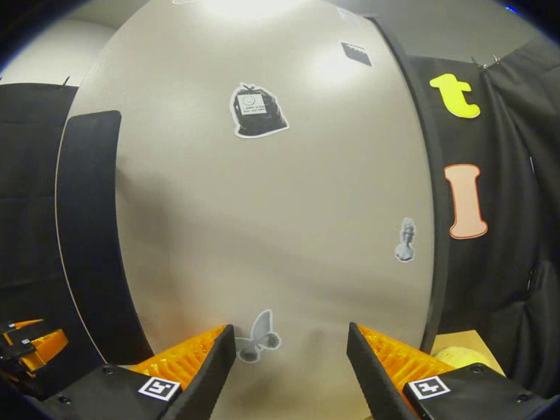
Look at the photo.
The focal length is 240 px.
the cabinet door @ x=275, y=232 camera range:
168 mm
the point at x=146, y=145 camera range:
134 mm
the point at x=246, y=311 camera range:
153 mm
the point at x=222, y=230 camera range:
152 mm
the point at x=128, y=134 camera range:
129 mm
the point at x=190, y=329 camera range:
133 mm
